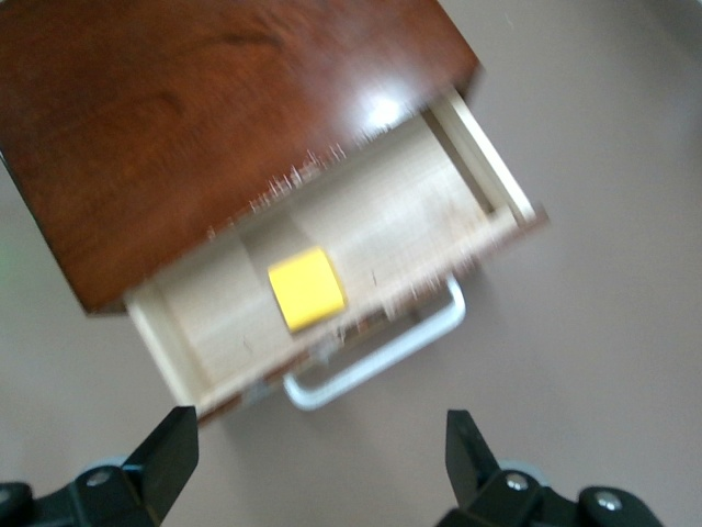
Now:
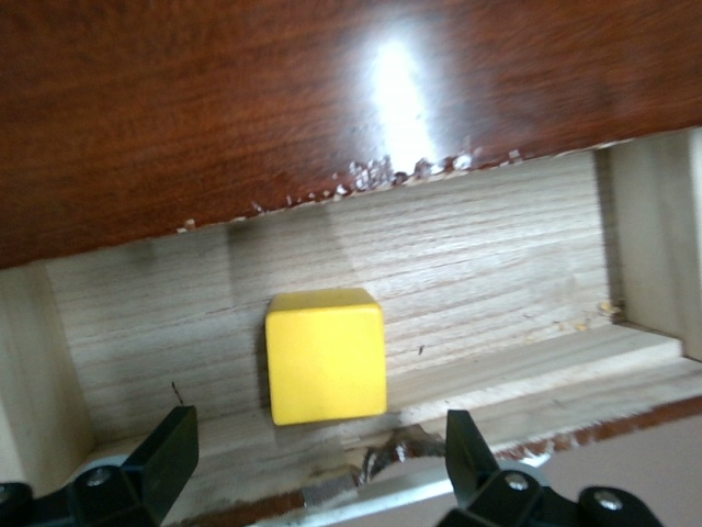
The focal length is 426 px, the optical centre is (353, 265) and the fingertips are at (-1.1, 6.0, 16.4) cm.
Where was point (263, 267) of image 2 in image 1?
[271, 263]
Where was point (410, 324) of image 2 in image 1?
[363, 266]
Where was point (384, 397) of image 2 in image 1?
[339, 297]
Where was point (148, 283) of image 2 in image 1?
[215, 290]
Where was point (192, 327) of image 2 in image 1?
[245, 307]
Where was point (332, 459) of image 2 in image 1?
[321, 335]
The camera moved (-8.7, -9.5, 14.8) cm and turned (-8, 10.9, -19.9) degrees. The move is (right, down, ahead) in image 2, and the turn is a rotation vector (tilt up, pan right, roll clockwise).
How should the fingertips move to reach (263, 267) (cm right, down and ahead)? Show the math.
In image 1: (271, 263)
Lens distortion: small
Corrected for the turn = (271, 263) rotated by (8, -10.9, 19.9) degrees = (199, 158)
Disparity in y = 158 - 267 = -109 px
Pixels from centre = 158 - 265 = -107 px
Depth = (focal length · move down - pixels from centre · move ahead) / disparity = (426 · (-9.5) - (-107) · 14.8) / (-109) = (-4047 - (-1583.6)) / (-109) = -2463.4 / (-109) = 22.6 cm
Right of the camera = (x - centre x) · depth / focal length = (263 - 353) · 22.6 / 426 = -4.8 cm
Down from the camera = (y - centre y) · depth / focal length = (267 - 265) · 22.6 / 426 = 0.1 cm
Offset = (right, down, depth) - fingertips = (-4.8, 0.1, 22.6) - (-1.1, 6.0, 16.4) = (-3.7, -5.9, 6.2) cm
Between the fingers? no
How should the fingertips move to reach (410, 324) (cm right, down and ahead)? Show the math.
In image 1: (363, 266)
Lens distortion: small
Corrected for the turn = (363, 266) rotated by (8, -10.9, 19.9) degrees = (292, 196)
Disparity in y = 196 - 324 = -128 px
Pixels from centre = 196 - 265 = -69 px
Depth = (focal length · move down - pixels from centre · move ahead) / disparity = (426 · (-9.5) - (-69) · 14.8) / (-128) = (-4047 - (-1021.2)) / (-128) = -3025.8 / (-128) = 23.6 cm
Right of the camera = (x - centre x) · depth / focal length = (410 - 353) · 23.6 / 426 = 3.2 cm
Down from the camera = (y - centre y) · depth / focal length = (324 - 265) · 23.6 / 426 = 3.3 cm
Offset = (right, down, depth) - fingertips = (3.2, 3.3, 23.6) - (-1.1, 6.0, 16.4) = (4.3, -2.7, 7.2) cm
Between the fingers? no
